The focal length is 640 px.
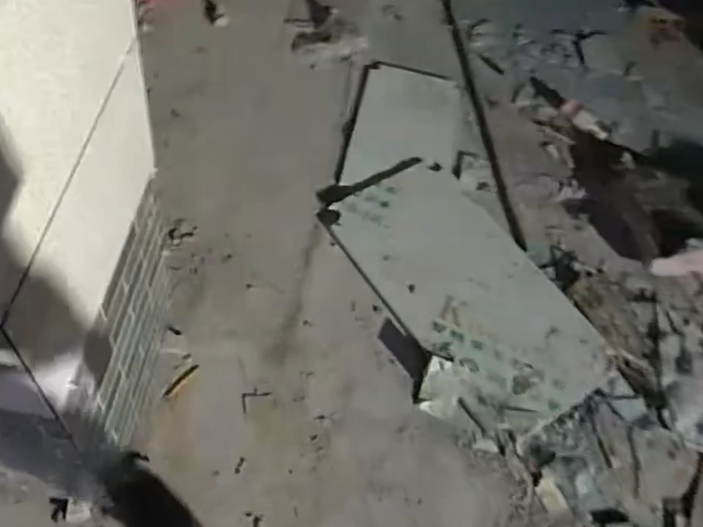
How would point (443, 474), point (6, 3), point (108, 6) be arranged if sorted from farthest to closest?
point (443, 474)
point (108, 6)
point (6, 3)

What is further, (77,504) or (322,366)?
(322,366)

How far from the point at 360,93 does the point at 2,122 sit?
1734mm

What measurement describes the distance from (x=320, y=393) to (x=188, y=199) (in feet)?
2.54

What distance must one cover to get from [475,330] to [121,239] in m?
1.07

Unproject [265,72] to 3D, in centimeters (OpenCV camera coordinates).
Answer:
(-31.0, -67.9, 224.9)

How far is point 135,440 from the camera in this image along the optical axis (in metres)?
1.50

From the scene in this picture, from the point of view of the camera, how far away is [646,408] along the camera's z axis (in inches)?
71.70

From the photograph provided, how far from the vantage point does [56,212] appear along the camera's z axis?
2.656 feet

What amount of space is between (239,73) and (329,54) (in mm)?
334

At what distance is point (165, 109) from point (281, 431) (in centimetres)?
117.2

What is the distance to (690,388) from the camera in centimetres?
185.5

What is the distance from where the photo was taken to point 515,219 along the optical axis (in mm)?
2044

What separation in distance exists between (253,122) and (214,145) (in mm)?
164

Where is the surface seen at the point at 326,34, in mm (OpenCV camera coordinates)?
(-96, -836, 2318)

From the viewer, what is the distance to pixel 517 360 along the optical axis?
5.848 feet

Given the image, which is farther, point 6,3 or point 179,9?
point 179,9

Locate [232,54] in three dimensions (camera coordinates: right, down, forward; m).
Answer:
(-0.432, -0.754, 2.275)

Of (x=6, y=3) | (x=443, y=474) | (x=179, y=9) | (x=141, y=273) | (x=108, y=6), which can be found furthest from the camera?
(x=179, y=9)

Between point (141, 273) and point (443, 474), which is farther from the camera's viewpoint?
point (443, 474)

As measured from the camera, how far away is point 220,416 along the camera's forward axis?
64.06 inches

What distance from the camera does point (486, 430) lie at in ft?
5.52

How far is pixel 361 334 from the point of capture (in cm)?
174.9
